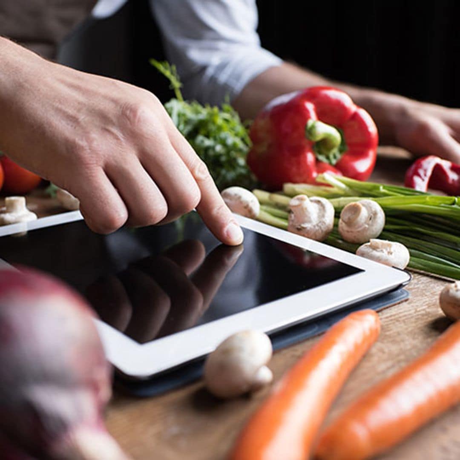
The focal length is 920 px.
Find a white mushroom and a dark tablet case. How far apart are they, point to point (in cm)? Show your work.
White mushroom: at (239, 364), depth ≈ 44.8 cm
Dark tablet case: at (278, 343), depth ≈ 49.2 cm
Gap in the image plane ≈ 2.2 cm
Depth gap = 49.2 - 44.8 = 4.4 cm
Total distance = sqrt(gap in the image plane^2 + depth gap^2) = sqrt(2.2^2 + 4.4^2) = 4.9 cm
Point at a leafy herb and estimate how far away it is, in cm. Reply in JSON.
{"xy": [211, 134], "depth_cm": 82.2}
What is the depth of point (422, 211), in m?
0.632
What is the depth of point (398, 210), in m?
0.649
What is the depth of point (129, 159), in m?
0.569
